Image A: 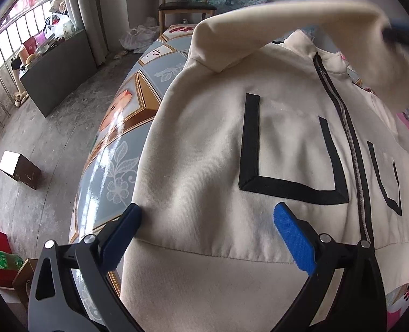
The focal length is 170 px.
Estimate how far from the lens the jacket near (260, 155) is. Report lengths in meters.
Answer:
0.140 m
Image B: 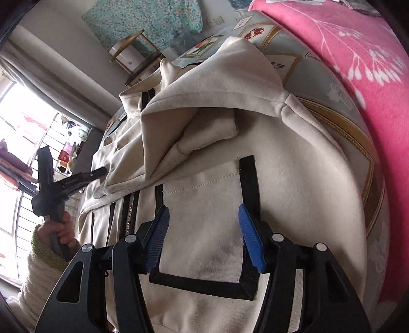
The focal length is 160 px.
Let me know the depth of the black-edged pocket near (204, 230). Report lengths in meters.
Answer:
0.138 m
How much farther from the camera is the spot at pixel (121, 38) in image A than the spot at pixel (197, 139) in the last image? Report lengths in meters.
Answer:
0.800 m
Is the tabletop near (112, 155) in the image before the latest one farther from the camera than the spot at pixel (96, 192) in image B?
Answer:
no
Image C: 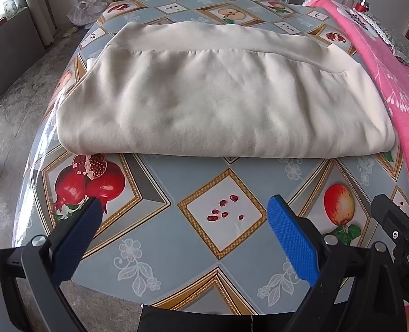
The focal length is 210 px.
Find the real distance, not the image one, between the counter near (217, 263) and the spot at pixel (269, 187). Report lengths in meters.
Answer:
0.098 m
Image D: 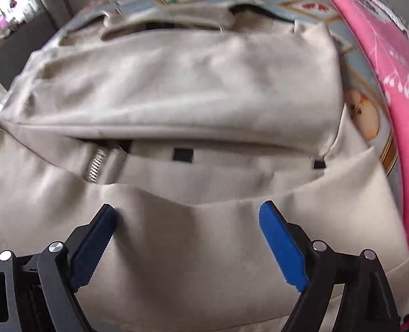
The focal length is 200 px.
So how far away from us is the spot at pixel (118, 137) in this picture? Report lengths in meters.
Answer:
0.153 m
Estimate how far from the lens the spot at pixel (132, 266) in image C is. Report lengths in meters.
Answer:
0.171 m
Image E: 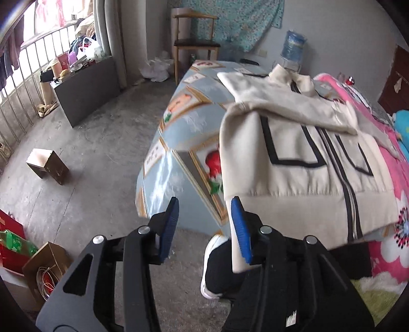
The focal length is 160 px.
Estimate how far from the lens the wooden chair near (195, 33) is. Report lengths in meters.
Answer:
1.449 m
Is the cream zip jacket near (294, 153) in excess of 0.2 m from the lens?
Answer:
yes
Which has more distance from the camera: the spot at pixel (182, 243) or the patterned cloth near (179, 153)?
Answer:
the spot at pixel (182, 243)
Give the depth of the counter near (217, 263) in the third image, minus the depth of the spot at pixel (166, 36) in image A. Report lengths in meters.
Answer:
-0.116 m
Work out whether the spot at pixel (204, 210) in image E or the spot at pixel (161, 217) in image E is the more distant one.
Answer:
the spot at pixel (204, 210) in image E
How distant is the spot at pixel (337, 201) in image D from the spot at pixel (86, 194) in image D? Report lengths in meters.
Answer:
0.190 m
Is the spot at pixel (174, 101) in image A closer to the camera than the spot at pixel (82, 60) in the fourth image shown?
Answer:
yes
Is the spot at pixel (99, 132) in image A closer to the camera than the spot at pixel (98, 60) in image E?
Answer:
yes
